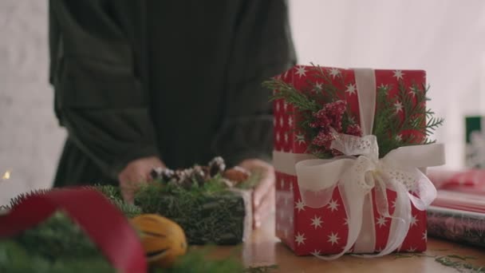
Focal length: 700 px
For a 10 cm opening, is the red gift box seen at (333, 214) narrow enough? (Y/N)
N
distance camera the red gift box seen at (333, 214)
Estimated at 90.7 cm.
